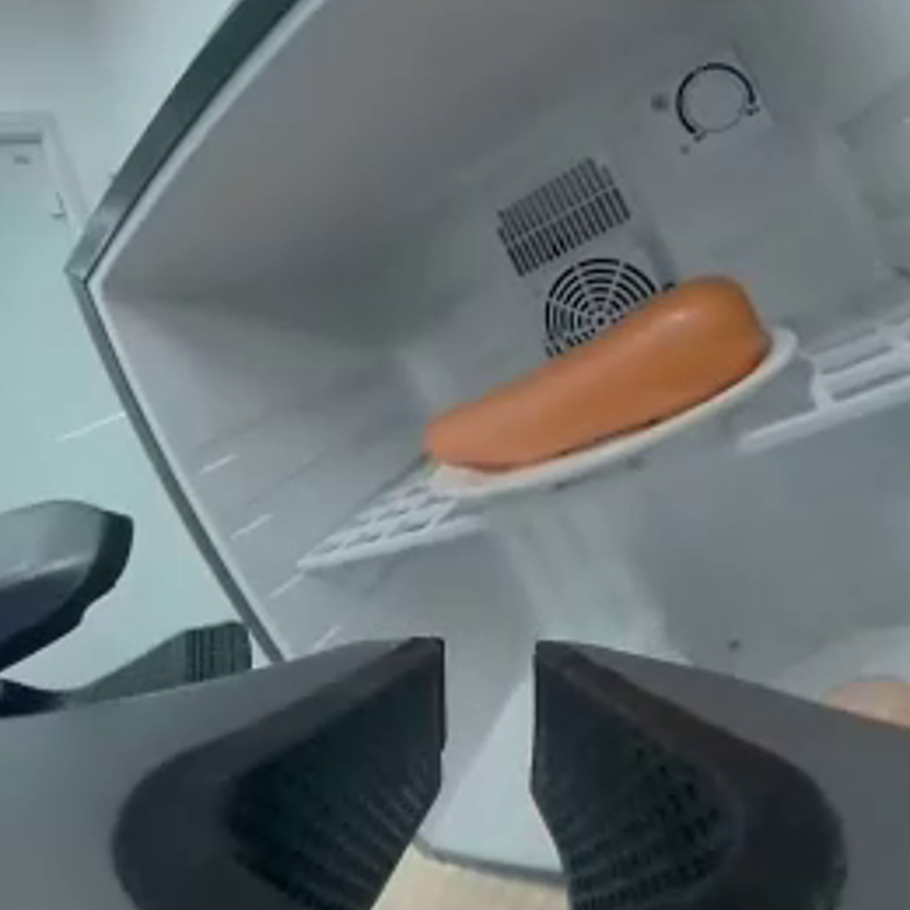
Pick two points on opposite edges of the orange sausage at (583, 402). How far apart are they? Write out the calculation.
True size ≈ 13.7 cm
Edge pixels: (461, 471), (755, 308)
Size in the image = √((755 − 461)² + (471 − 308)²) = 336 px
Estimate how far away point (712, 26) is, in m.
0.26
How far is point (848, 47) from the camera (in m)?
0.17
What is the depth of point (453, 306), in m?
0.40
